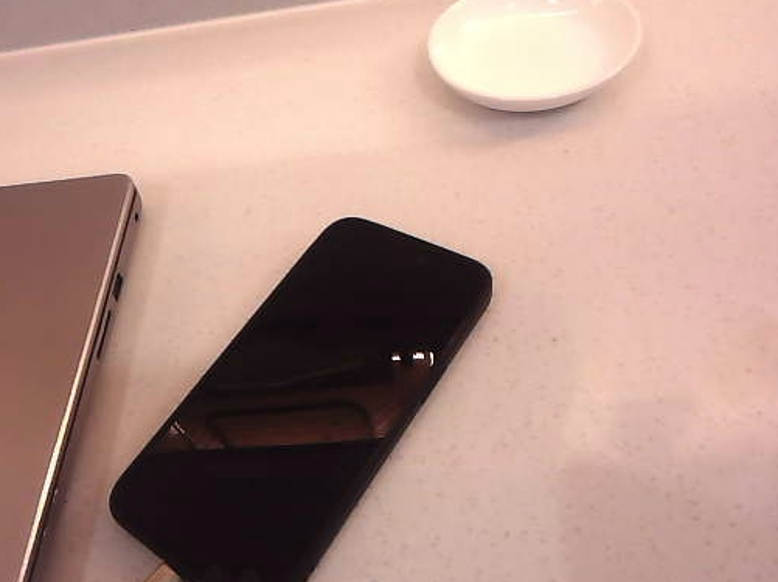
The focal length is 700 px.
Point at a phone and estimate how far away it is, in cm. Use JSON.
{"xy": [258, 467], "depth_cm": 25.5}
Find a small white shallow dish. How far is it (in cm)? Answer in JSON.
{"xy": [531, 42], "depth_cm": 37.3}
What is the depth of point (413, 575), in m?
0.23
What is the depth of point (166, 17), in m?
0.46
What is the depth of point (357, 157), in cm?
35.8
